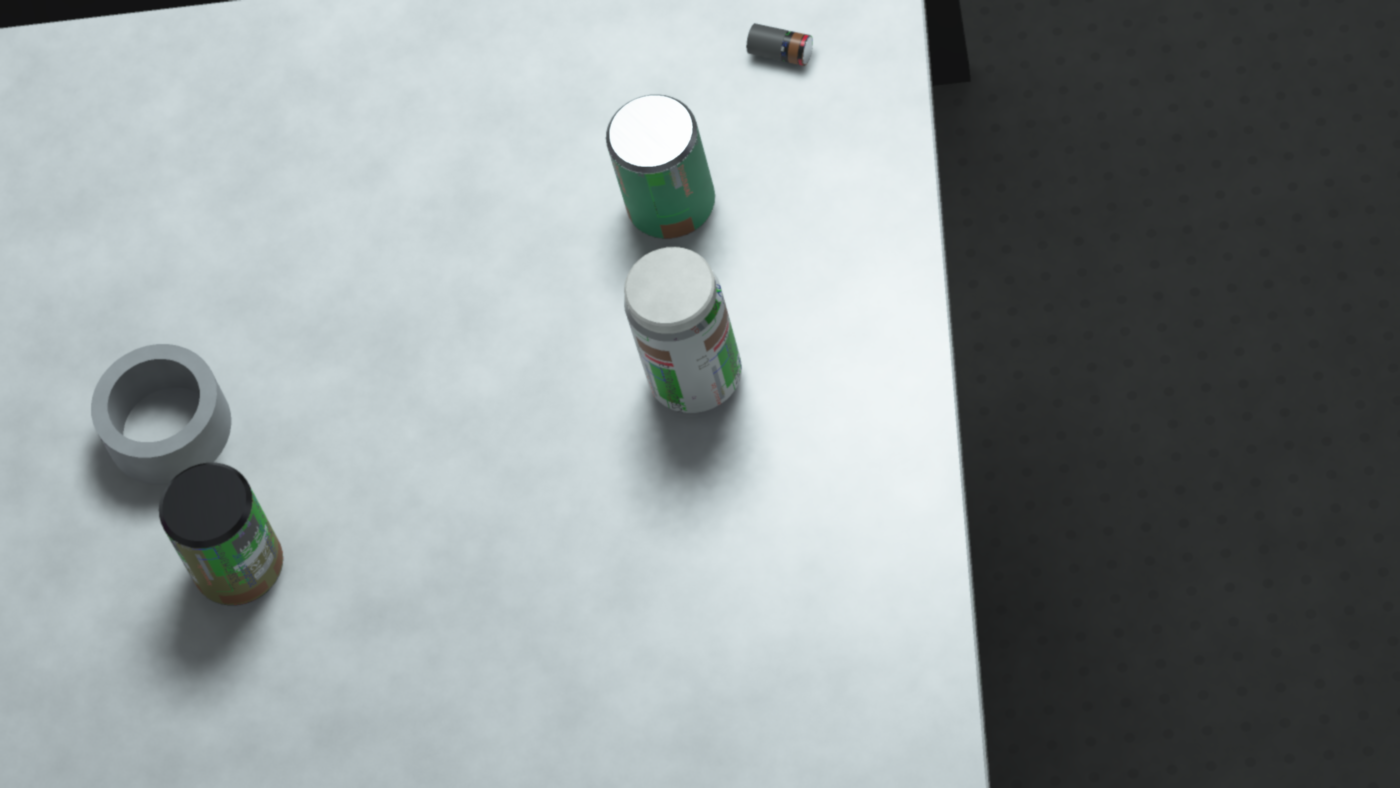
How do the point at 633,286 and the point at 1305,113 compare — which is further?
the point at 1305,113

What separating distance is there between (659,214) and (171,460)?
43.7 cm

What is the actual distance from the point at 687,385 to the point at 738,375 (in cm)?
5.8

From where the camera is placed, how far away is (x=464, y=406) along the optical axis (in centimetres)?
319.4

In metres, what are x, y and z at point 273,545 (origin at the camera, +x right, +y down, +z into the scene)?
(-0.334, 0.119, 3.116)

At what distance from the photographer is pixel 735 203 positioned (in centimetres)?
324.9

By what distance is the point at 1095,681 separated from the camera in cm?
372.8

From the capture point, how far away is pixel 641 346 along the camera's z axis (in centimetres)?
308.6

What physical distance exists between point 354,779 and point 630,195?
52.1cm

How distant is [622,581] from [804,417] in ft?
0.646

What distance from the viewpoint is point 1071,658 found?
12.281ft

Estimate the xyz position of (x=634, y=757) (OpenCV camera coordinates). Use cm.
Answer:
(-5.0, 27.6, 302.5)

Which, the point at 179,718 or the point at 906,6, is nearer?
the point at 179,718

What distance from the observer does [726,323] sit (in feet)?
10.141

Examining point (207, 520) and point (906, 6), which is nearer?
point (207, 520)

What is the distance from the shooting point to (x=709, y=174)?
322.0 cm

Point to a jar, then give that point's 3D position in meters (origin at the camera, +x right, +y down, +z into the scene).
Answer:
[682, 330], at (-0.013, -0.049, 3.047)

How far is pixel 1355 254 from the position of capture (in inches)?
153.82
